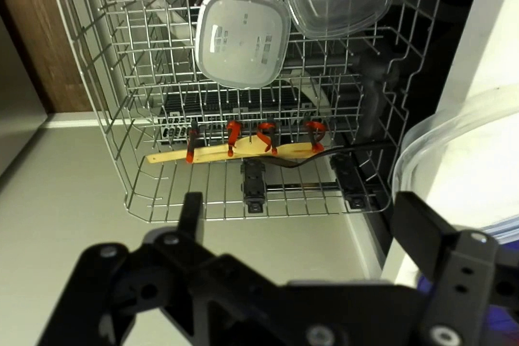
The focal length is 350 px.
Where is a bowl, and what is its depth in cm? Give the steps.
Position in the image: (241, 45)
Edges: (195, 44), (287, 44)
Apparent span = 287 - 195 = 92 px
Real span ≈ 15.1 cm
Distance from the camera = focal length * real span / apparent span = 350 * 15.1 / 92 = 57.4 cm
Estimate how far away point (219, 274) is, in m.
0.091
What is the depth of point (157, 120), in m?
0.839
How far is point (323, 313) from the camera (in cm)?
8.1
